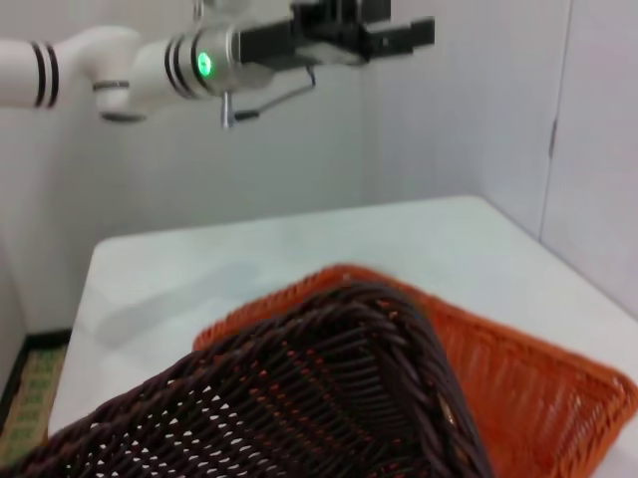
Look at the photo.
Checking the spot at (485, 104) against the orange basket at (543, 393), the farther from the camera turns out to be the spot at (485, 104).
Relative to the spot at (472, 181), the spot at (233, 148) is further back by 402 millimeters.
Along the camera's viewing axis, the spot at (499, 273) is 733 millimeters out.
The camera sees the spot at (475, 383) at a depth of 512 millimeters.
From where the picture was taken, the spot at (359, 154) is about 1429 millimeters away.
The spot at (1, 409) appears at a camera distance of 1348 millimeters.
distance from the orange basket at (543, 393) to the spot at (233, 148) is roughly 1008 millimeters
